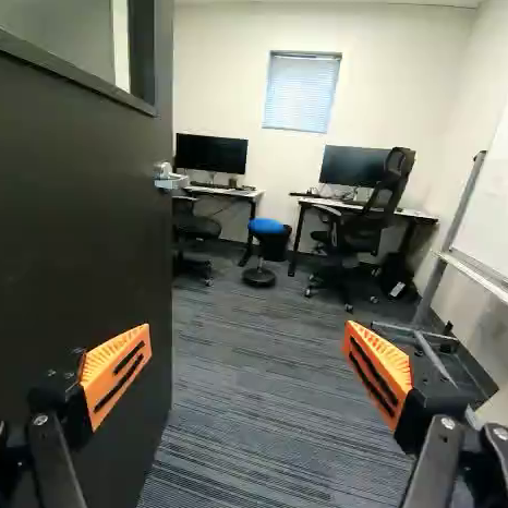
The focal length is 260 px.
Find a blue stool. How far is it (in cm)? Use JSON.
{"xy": [276, 253], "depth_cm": 303.1}
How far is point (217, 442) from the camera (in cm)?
104.0
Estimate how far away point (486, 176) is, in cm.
132.0
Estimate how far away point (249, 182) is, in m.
3.086
